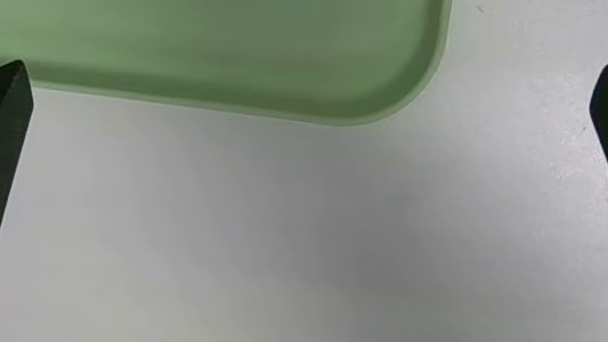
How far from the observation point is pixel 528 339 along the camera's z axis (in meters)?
0.291

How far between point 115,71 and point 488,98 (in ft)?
0.449

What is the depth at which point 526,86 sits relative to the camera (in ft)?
0.865

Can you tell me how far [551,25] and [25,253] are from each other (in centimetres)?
22.6

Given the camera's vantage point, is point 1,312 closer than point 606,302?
No

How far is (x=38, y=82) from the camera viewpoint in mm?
277

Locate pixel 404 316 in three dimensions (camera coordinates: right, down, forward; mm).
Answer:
(38, 56, 295)

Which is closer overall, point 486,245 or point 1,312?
point 486,245

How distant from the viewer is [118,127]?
0.288 m

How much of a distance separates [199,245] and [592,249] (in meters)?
0.147

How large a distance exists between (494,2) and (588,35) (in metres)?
0.033

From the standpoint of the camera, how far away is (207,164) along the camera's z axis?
28.7 cm

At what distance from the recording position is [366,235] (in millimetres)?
287

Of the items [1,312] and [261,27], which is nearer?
[261,27]

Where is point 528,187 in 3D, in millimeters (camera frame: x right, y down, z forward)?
(80, 6, 274)

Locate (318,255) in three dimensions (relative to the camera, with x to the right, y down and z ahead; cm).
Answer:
(0.5, 3.3, 29.2)

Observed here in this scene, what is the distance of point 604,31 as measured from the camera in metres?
0.255

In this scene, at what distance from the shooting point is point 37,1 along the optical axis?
0.892 feet

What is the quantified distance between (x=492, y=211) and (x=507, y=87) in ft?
0.151

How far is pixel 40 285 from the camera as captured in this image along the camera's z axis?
31.5cm
